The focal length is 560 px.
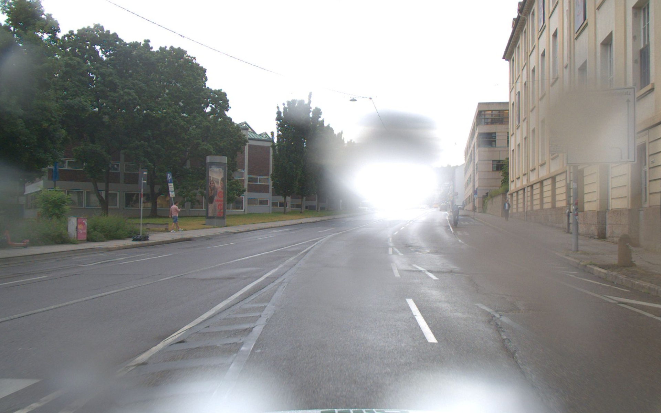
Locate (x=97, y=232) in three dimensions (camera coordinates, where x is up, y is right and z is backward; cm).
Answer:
(-120, -1036, -2419)

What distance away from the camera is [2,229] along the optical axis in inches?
809

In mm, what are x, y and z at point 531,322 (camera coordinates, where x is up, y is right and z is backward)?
(-1523, 2614, -7422)

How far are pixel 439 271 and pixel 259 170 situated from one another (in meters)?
64.0

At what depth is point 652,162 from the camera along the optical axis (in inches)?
691

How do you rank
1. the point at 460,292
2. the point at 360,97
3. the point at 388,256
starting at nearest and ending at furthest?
the point at 460,292, the point at 388,256, the point at 360,97

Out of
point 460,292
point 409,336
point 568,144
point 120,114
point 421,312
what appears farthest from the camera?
point 120,114

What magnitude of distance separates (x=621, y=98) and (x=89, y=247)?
749 inches

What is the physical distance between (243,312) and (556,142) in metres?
13.5

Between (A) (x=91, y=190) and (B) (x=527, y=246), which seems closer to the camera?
(B) (x=527, y=246)

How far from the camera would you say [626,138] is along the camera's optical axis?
17.2 metres

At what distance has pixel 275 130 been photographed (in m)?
70.1

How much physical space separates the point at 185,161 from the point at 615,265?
4926 centimetres

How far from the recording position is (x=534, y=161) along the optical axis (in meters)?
46.0

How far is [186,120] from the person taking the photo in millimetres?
52543

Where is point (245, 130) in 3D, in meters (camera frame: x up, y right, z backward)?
(8.23, -10.80, -66.52)

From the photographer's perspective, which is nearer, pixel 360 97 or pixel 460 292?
pixel 460 292

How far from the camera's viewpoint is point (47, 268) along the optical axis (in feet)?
50.1

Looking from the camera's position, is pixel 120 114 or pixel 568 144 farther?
pixel 120 114

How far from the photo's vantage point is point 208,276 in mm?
12569

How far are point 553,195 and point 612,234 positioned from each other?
16019 mm

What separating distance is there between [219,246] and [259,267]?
8.52 meters

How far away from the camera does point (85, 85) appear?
4492 cm
